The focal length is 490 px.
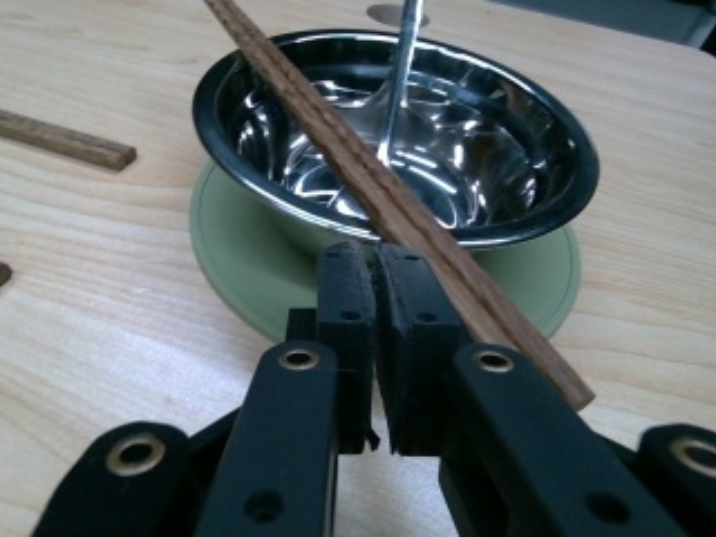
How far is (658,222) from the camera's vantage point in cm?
23.7

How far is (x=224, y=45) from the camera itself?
304 millimetres

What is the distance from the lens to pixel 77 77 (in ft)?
0.831

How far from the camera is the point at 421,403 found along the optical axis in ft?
0.258

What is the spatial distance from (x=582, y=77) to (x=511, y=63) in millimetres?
50

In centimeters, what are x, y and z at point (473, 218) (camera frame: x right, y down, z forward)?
(4.6, -2.0, 19.8)

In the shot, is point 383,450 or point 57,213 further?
point 57,213

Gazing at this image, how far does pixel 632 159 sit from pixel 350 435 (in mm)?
262

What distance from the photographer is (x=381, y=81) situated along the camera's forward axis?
0.720ft

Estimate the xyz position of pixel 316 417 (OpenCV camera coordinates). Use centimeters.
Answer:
(-0.5, 1.9, 6.0)

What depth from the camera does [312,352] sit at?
7.4 cm

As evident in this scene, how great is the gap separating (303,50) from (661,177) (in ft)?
0.651

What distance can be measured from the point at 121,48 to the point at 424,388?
0.299 meters

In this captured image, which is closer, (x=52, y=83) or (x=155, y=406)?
(x=155, y=406)

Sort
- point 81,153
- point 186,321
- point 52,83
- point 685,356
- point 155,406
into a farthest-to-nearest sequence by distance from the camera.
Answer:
point 52,83 > point 81,153 > point 685,356 > point 186,321 > point 155,406

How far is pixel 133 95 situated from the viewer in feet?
0.819

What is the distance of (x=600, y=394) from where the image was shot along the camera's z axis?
16.5 cm
